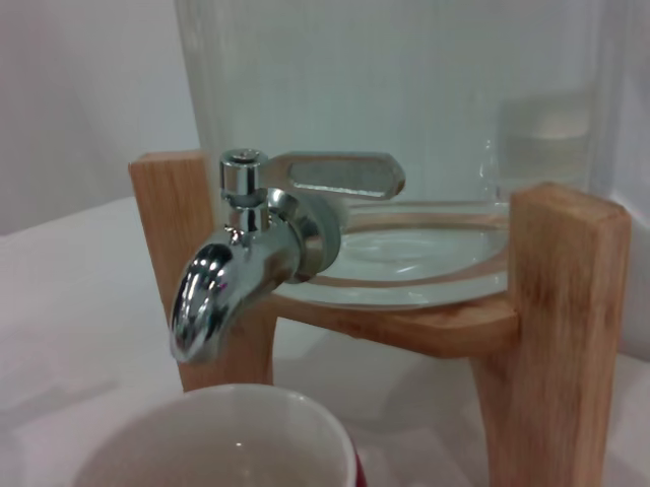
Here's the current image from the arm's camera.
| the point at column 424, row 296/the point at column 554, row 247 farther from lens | the point at column 424, row 296 |
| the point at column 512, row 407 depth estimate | 0.224 meters |
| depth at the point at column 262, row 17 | 0.188 meters |
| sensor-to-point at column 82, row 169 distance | 0.771 meters |
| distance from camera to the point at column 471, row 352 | 0.203 meters |
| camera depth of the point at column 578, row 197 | 0.181 meters |
